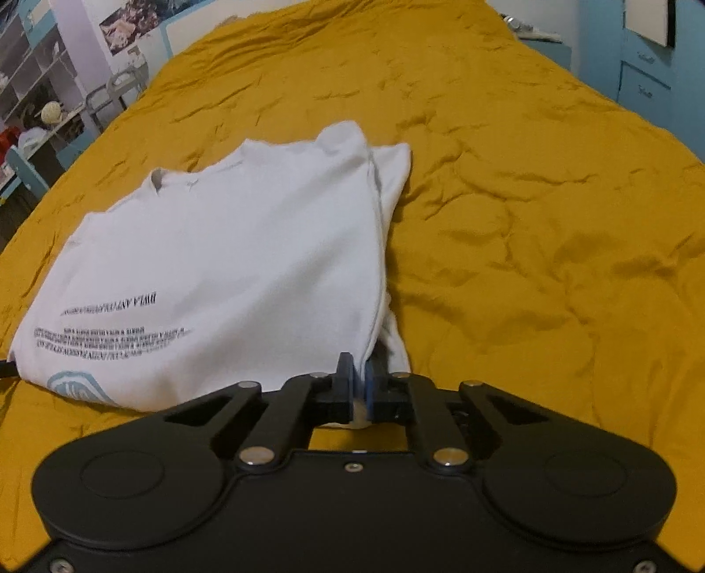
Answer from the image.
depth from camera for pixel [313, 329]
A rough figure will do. about 15 cm
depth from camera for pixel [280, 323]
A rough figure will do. about 16 cm
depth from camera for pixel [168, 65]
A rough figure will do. about 106 cm
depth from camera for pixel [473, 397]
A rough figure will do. about 8 cm
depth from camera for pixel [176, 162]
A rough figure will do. about 45 cm
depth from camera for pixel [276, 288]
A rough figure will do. about 16 cm
